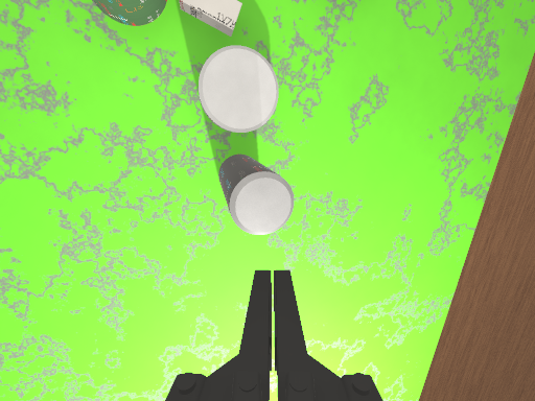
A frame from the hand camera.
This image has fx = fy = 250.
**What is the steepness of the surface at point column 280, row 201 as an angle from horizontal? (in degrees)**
around 0°

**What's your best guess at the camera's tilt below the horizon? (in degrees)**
around 68°

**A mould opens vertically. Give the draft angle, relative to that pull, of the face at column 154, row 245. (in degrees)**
around 90°

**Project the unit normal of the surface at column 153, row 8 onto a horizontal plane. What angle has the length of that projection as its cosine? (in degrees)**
around 0°

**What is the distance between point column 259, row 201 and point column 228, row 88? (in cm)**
around 14 centimetres

